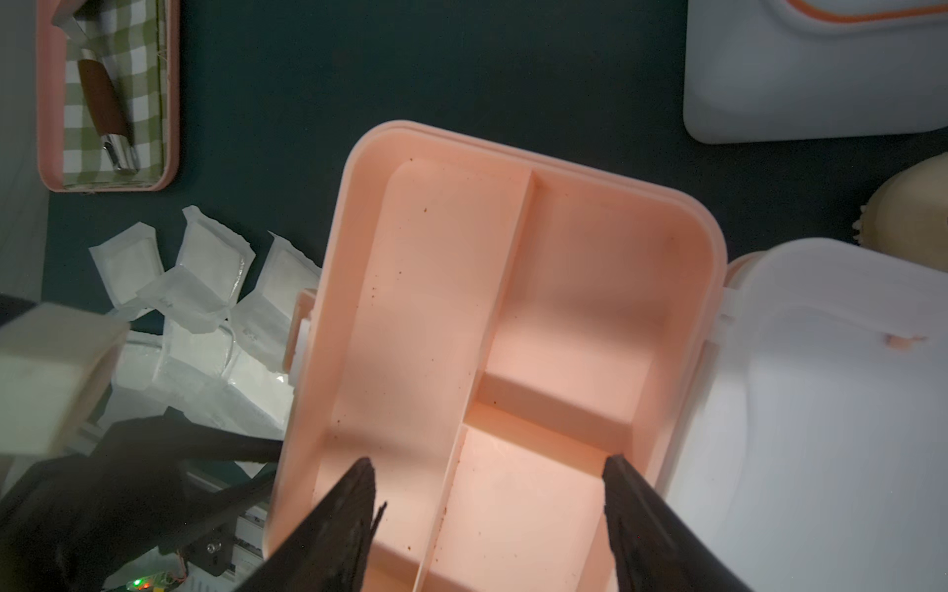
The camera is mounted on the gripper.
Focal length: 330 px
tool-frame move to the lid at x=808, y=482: right: 13.8 cm, down: 4.3 cm and forward: 3.1 cm
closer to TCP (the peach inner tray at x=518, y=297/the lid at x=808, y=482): the peach inner tray
